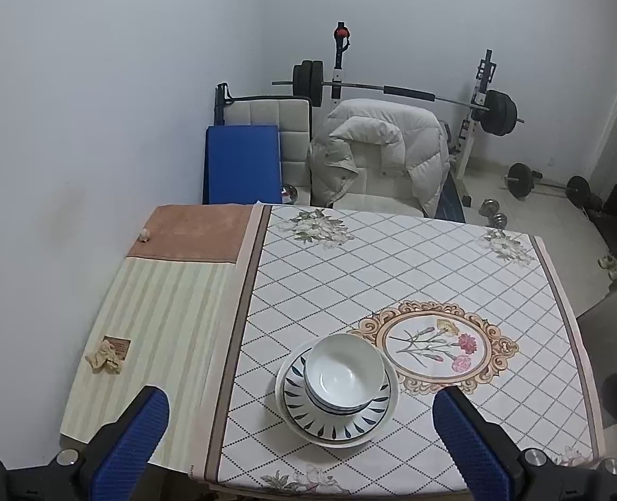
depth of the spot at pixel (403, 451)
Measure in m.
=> 0.453
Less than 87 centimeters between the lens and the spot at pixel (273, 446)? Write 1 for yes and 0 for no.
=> 1
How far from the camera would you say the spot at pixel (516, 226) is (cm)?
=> 198.9
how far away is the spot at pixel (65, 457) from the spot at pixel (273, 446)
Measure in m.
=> 0.483
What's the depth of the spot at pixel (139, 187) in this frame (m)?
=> 0.786
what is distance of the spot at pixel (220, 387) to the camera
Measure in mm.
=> 532
